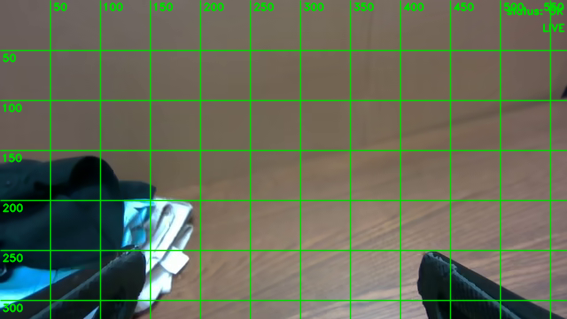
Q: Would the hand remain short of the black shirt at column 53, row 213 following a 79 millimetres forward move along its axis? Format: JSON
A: {"estimate": true}
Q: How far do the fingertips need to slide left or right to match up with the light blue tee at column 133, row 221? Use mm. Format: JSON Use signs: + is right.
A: {"right_mm": -201}
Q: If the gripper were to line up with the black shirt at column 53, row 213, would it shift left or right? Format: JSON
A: {"estimate": "left"}
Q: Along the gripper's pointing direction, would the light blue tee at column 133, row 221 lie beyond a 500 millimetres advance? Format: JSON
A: {"estimate": false}
